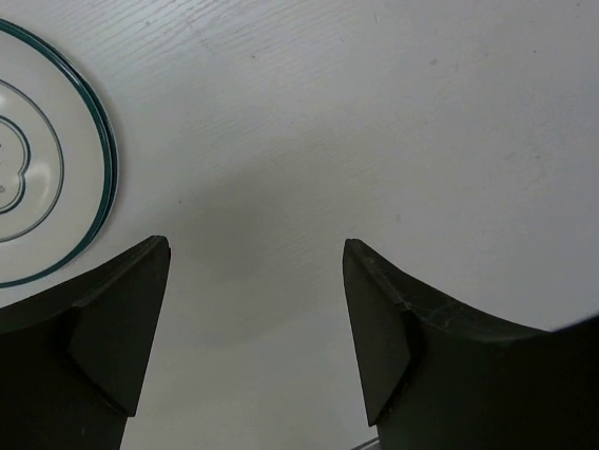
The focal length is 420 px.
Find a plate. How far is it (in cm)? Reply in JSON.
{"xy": [29, 165], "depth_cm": 28.2}
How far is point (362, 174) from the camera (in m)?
0.32
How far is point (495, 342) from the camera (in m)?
0.05
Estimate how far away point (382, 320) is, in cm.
9.6
